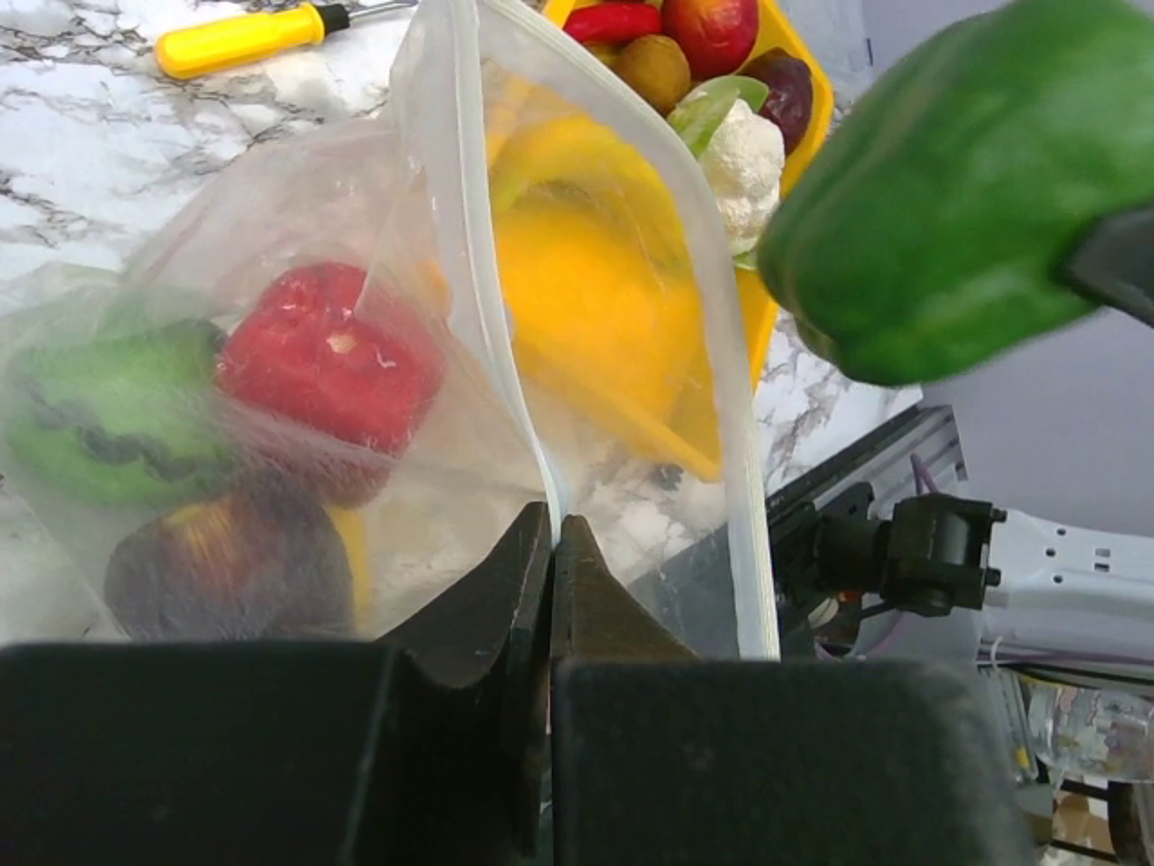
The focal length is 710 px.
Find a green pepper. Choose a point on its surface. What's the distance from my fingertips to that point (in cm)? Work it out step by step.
Where the fingertips would meet: at (551, 531), depth ≈ 14.9 cm
Green pepper: at (924, 235), depth ≈ 15.1 cm
Forward = object depth - fingertip depth = 15.1 - 14.9 = 0.2 cm
Right of the fingertips ≈ 8.0 cm
Down from the fingertips ≈ -6.3 cm
Straight-line distance = sqrt(forward^2 + right^2 + down^2) = sqrt(0.2^2 + 8.0^2 + (-6.3)^2) = 10.2 cm
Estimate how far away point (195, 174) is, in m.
0.33
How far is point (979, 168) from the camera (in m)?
0.14
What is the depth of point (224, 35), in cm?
32.5
